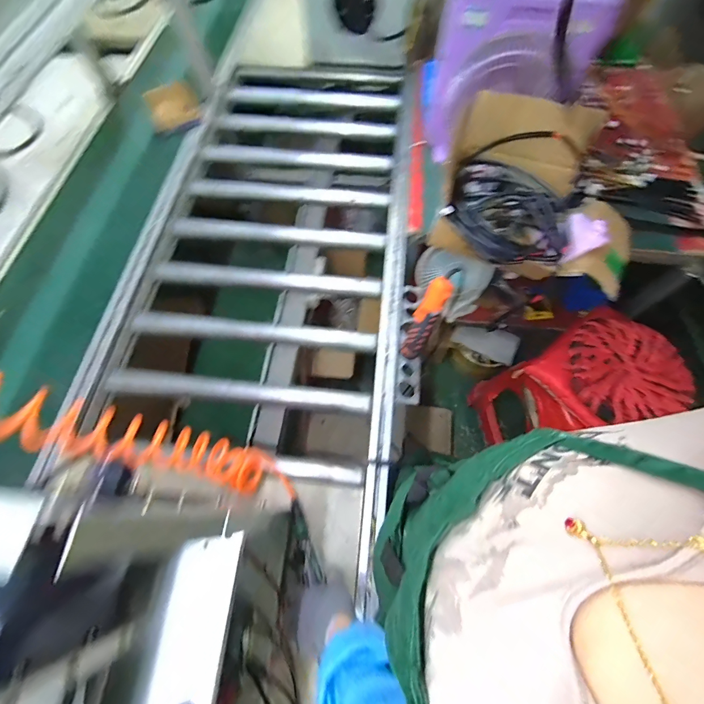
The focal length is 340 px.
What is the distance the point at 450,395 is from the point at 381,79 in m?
1.156

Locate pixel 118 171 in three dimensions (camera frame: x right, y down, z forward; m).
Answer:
(-0.684, -0.528, 1.000)

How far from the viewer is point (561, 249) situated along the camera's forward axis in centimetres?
73.8

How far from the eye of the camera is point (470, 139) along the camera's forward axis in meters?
0.879

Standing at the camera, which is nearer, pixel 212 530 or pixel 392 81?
pixel 212 530

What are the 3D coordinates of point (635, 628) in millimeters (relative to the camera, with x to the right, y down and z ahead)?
(129, 126, 155)

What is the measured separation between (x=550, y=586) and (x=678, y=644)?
52 mm

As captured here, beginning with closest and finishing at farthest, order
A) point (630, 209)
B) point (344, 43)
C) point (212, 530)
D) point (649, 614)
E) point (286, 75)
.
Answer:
1. point (649, 614)
2. point (212, 530)
3. point (630, 209)
4. point (344, 43)
5. point (286, 75)

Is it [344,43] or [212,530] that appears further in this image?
[344,43]

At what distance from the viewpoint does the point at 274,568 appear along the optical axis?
1.877 feet

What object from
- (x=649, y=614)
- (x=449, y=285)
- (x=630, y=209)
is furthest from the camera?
(x=630, y=209)

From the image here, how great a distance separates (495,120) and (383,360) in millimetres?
629

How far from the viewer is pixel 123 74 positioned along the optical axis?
1160mm

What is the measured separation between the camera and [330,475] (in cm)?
65.4

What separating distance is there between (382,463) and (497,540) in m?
0.444

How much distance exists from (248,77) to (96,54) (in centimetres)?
46.3

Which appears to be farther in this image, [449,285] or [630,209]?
[630,209]

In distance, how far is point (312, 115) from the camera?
1155 mm

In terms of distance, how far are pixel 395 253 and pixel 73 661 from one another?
0.840 m

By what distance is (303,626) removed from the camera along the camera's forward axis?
0.503 m

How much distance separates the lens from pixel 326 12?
1.026 meters

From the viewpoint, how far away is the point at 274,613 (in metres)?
0.546

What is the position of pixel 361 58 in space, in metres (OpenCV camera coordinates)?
(0.032, -0.956, 1.111)
